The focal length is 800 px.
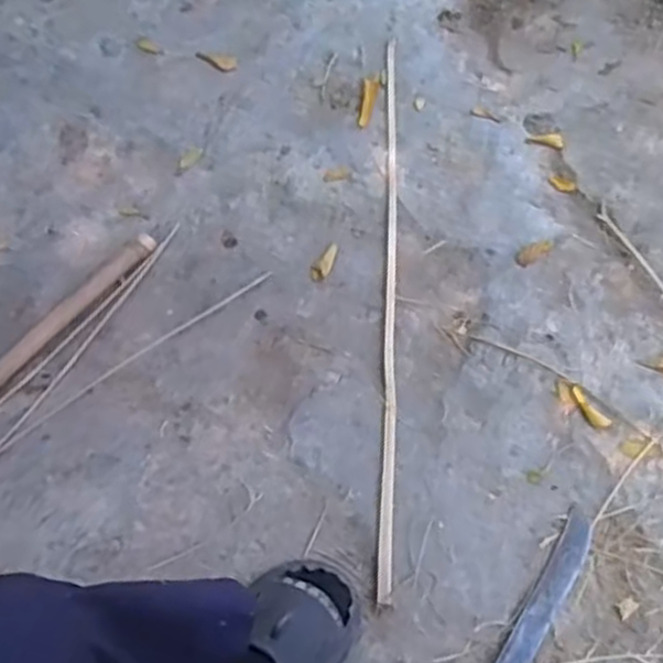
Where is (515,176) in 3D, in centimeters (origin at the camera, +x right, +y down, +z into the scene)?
(27.6, -23.1, 119.5)

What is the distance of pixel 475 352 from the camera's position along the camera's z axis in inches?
41.55

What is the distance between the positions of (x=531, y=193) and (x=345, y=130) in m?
0.297

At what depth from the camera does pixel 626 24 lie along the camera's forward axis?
1.308 meters

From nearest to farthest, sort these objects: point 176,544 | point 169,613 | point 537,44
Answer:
1. point 169,613
2. point 176,544
3. point 537,44

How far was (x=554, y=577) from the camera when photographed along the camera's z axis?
0.907m

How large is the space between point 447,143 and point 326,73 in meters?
0.230

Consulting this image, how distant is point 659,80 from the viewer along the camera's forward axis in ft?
4.137

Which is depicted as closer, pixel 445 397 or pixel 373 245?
pixel 445 397

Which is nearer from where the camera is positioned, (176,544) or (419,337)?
(176,544)

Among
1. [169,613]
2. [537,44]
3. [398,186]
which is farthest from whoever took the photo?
[537,44]

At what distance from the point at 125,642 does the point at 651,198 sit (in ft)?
3.181

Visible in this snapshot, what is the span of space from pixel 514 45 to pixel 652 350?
572 mm

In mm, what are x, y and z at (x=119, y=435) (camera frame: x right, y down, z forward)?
(-261, 129, 1008)

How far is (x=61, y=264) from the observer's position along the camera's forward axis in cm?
114.9

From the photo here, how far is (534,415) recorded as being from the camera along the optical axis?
1.006 metres

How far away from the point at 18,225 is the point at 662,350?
906mm

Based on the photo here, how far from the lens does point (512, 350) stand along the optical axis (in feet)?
3.456

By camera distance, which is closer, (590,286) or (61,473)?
(61,473)

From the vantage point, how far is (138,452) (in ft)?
3.261

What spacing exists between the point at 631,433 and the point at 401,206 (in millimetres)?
448

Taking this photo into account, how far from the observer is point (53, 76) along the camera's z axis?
4.221 feet

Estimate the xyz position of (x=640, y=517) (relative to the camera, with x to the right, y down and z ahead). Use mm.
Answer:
(375, 225, 944)
